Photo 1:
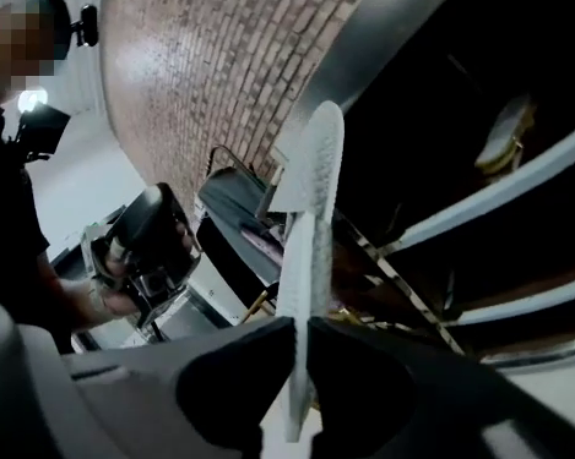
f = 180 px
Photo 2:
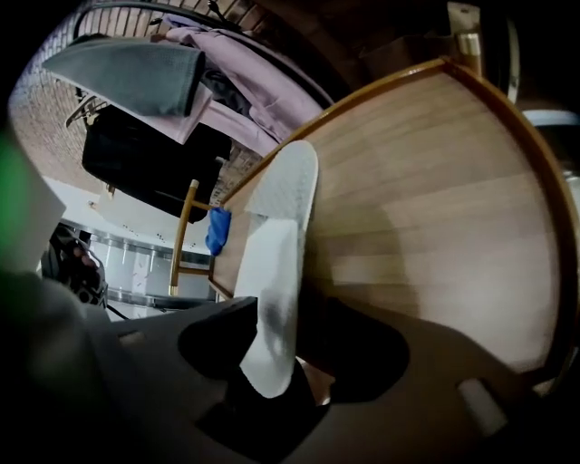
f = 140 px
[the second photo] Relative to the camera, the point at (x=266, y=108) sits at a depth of 0.24 m.
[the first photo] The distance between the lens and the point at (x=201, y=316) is 2.86 m.
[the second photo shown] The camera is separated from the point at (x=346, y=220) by 0.12 m.
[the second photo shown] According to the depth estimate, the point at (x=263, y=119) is 0.28 m from the camera.
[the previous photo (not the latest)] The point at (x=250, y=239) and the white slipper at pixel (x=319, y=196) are 0.64 m apart.
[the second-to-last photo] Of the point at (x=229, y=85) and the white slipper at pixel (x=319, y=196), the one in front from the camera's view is the white slipper at pixel (x=319, y=196).
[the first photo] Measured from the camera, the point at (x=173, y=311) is 2.68 m away.
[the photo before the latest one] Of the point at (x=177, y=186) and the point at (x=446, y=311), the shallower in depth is the point at (x=446, y=311).
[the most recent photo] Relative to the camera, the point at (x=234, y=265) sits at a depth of 0.31 m.
